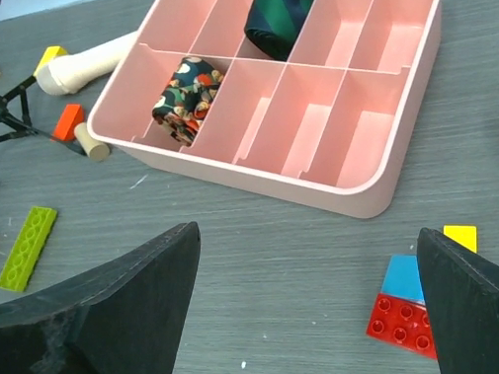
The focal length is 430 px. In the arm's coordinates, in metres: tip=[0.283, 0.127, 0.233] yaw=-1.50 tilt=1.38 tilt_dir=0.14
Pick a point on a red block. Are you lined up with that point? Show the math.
Red block: pixel (399, 324)
Going straight down, the gripper lands at: (391, 326)
Offset right in the picture ≈ 0.006 m
Offset up in the picture ≈ 0.001 m
Picture right, in the arm's axes = (cos(yaw), sin(yaw)) = (cos(-1.50), sin(-1.50)) = (0.071, -0.997)
Picture up, in the arm's axes = (-sin(yaw), cos(yaw)) = (0.997, 0.071)
Move = offset right × picture right + offset up × picture up = 0.006 × (0.071, -0.997) + 0.001 × (0.997, 0.071) = (0.001, -0.006) m
Goal = tip + move = (0.283, 0.127) + (0.001, -0.006) = (0.284, 0.121) m
Length of the move = √(0.001² + (-0.006)²) = 0.006 m
Lined up (within 0.02 m)? 0.006 < 0.02, so yes
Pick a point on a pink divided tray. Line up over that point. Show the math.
Pink divided tray: pixel (303, 138)
Going straight down, the gripper lands at: (391, 326)
Offset right in the picture ≈ -0.078 m
Offset up in the picture ≈ 0.190 m
Picture right, in the arm's axes = (cos(yaw), sin(yaw)) = (cos(-1.50), sin(-1.50)) = (0.071, -0.997)
Picture up, in the arm's axes = (-sin(yaw), cos(yaw)) = (0.997, 0.071)
Move = offset right × picture right + offset up × picture up = -0.078 × (0.071, -0.997) + 0.190 × (0.997, 0.071) = (0.184, 0.091) m
Goal = tip + move = (0.283, 0.127) + (0.184, 0.091) = (0.467, 0.218) m
Length of the move = √(0.184² + 0.091²) = 0.205 m
Already lined up (within 0.02 m)? 0.205 ≥ 0.02, so no
